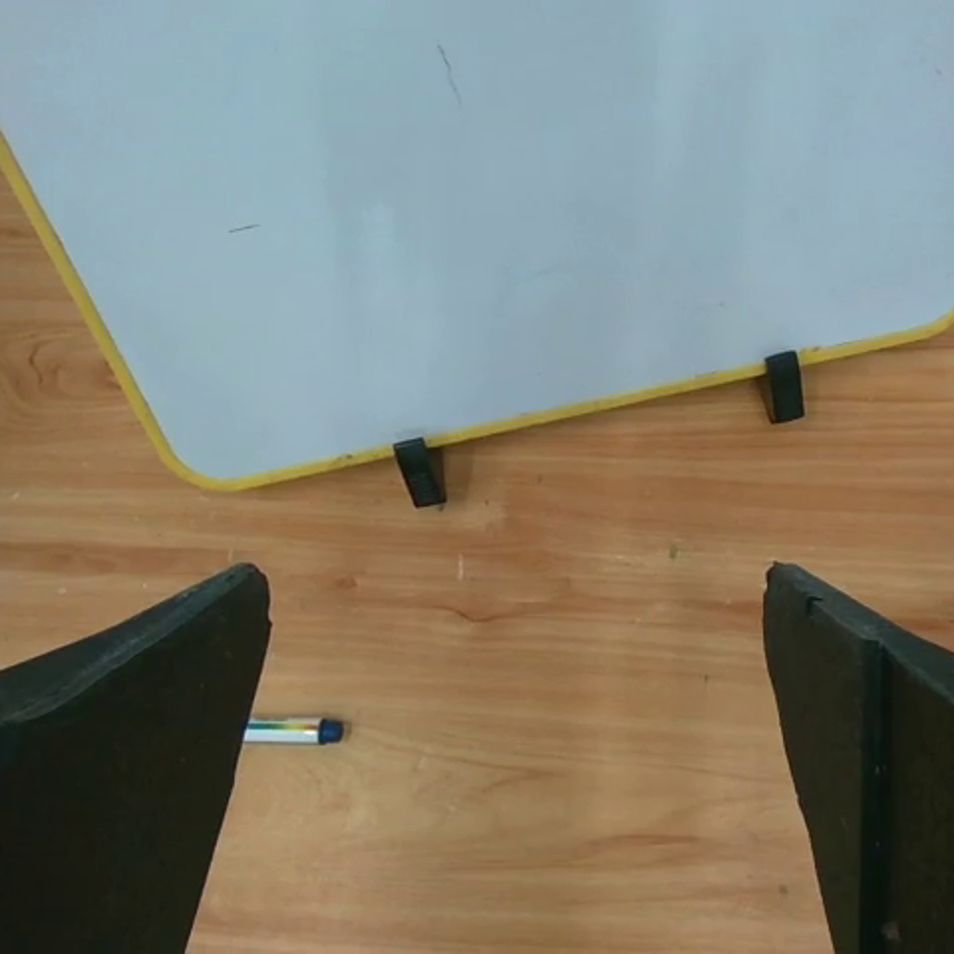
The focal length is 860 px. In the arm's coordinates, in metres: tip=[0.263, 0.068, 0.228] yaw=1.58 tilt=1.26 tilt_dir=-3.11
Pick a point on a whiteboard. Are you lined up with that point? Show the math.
Whiteboard: at (442, 219)
Going straight down, the gripper lands at: (582, 719)
Offset right in the picture ≈ -0.042 m
Offset up in the picture ≈ 0.165 m
Picture right, in the arm's axes = (cos(yaw), sin(yaw)) = (cos(1.58), sin(1.58)) = (-0.009, 1.000)
Picture up, in the arm's axes = (-sin(yaw), cos(yaw)) = (-1.000, -0.009)
Move = offset right × picture right + offset up × picture up = -0.042 × (-0.009, 1.000) + 0.165 × (-1.000, -0.009) = (-0.165, -0.043) m
Target = tip + move = (0.263, 0.068) + (-0.165, -0.043) = (0.098, 0.025) m
Distance to move = √((-0.165)² + (-0.043)²) = 0.171 m
Lined up (within 0.02 m)? 0.171 ≥ 0.02, so no
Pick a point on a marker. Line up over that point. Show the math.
Marker: at (318, 736)
Going straight down, the gripper lands at: (582, 719)
Offset right in the picture ≈ -0.106 m
Offset up in the picture ≈ -0.007 m
Picture right, in the arm's axes = (cos(yaw), sin(yaw)) = (cos(1.58), sin(1.58)) = (-0.009, 1.000)
Picture up, in the arm's axes = (-sin(yaw), cos(yaw)) = (-1.000, -0.009)
Move = offset right × picture right + offset up × picture up = -0.106 × (-0.009, 1.000) + (-0.007) × (-1.000, -0.009) = (0.008, -0.106) m
Target = tip + move = (0.263, 0.068) + (0.008, -0.106) = (0.271, -0.038) m
Distance to move = √(0.008² + (-0.106)²) = 0.106 m
Lined up to begin with (within 0.02 m)? 0.106 ≥ 0.02, so no
